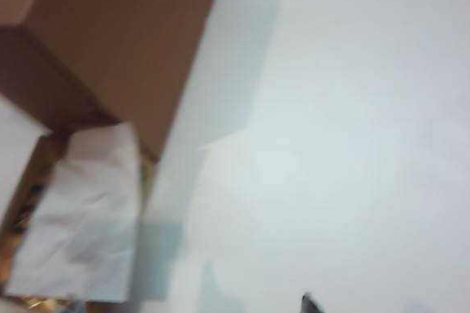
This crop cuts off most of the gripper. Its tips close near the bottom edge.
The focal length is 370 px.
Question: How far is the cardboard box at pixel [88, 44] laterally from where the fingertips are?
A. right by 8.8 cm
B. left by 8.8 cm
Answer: B

